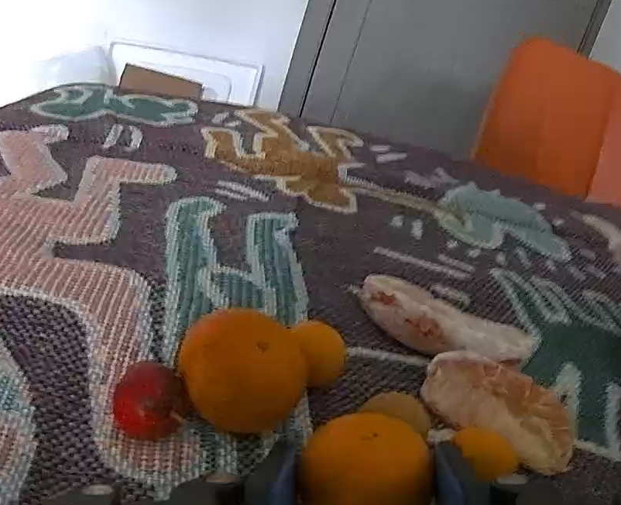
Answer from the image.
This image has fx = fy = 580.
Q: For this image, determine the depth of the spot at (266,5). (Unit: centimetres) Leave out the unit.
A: 154.8
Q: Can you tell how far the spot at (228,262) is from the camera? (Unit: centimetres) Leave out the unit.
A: 27.2
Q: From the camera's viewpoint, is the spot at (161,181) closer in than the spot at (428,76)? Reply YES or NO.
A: YES
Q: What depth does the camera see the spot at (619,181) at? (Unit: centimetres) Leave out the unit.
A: 82.2
